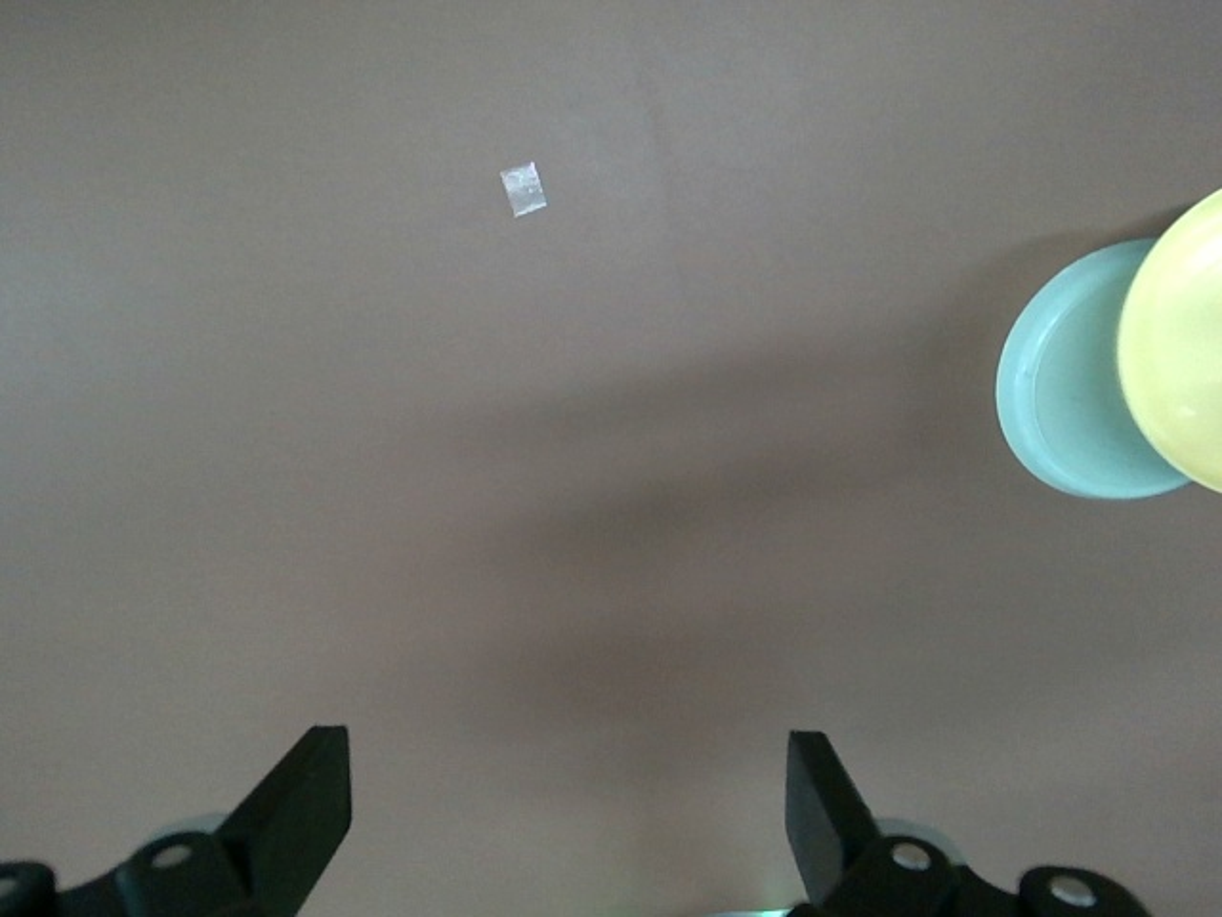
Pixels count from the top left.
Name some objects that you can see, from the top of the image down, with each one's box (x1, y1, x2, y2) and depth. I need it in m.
1. silver tape piece: [500, 162, 546, 218], 0.488 m
2. yellow bowl: [1117, 191, 1222, 491], 0.441 m
3. light blue bowl: [997, 239, 1188, 499], 0.497 m

